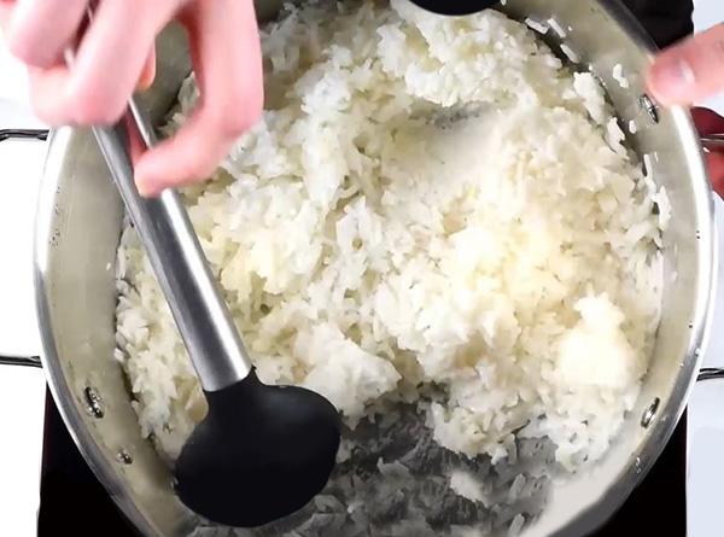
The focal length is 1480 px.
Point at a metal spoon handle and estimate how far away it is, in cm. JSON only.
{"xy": [177, 263], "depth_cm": 66.8}
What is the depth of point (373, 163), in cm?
82.3
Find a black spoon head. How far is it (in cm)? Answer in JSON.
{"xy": [258, 454], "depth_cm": 72.3}
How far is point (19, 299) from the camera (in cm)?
91.8
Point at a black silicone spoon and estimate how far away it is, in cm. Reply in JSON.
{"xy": [243, 412], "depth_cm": 70.3}
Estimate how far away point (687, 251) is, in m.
0.77
